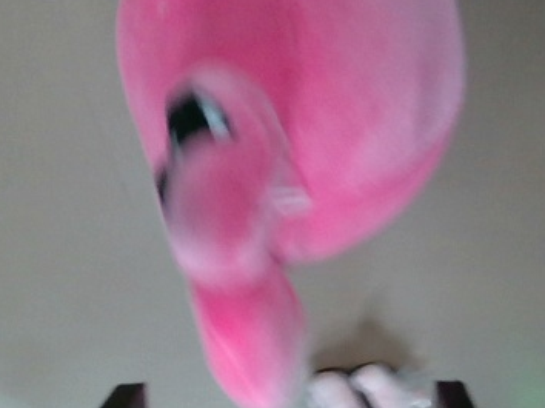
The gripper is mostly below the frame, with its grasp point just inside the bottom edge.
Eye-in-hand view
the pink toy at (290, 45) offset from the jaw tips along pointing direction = 4.4 cm
